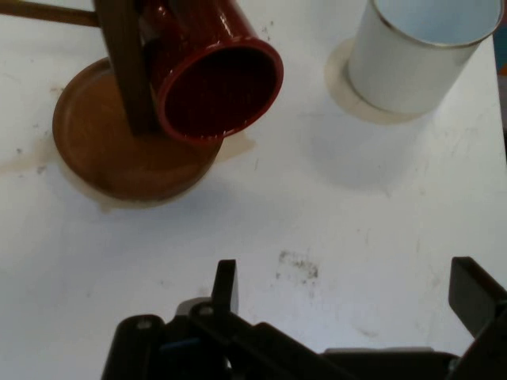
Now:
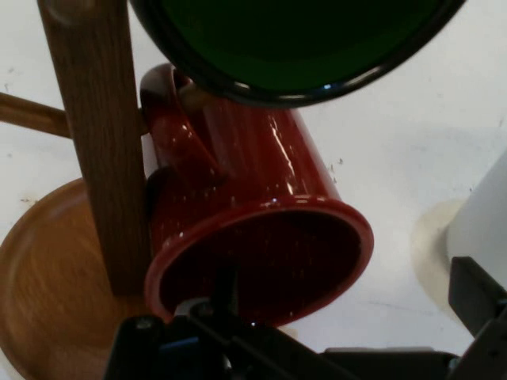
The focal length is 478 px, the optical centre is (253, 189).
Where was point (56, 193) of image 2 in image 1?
[76, 78]
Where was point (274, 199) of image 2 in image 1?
[218, 41]
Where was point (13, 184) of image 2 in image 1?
[40, 79]
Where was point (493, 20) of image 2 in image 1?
out of view
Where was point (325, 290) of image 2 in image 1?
[264, 101]
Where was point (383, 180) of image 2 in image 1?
[302, 31]
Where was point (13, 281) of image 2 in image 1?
[67, 137]
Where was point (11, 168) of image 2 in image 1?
[35, 69]
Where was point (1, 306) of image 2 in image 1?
[66, 152]
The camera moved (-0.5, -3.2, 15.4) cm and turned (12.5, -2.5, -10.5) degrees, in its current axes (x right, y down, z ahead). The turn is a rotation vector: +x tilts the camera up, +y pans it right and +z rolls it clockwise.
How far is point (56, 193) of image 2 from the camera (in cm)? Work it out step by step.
Match in image 1: (76, 78)
Lens distortion: small
Corrected for the turn = (76, 78) rotated by (-12.5, 2.5, 10.5) degrees = (117, 158)
Disparity in x = 117 - 56 = 61 px
Pixels from centre = 117 - 253 = -136 px
Depth = (focal length · move right - pixels from centre · move ahead) / disparity = (478 · (-0.5) - (-136) · 15.4) / 61 = (-239 - (-2094.4)) / 61 = 1855.4 / 61 = 30.4 cm
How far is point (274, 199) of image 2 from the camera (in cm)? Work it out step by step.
Match in image 1: (218, 41)
Lens distortion: small
Corrected for the turn = (218, 41) rotated by (-12.5, 2.5, 10.5) degrees = (257, 147)
Disparity in y = 147 - 199 = -52 px
Pixels from centre = 147 - 189 = -42 px
Depth = (focal length · move down - pixels from centre · move ahead) / disparity = (478 · (-3.2) - (-42) · 15.4) / (-52) = (-1529.6 - (-646.8)) / (-52) = -882.8 / (-52) = 17.0 cm
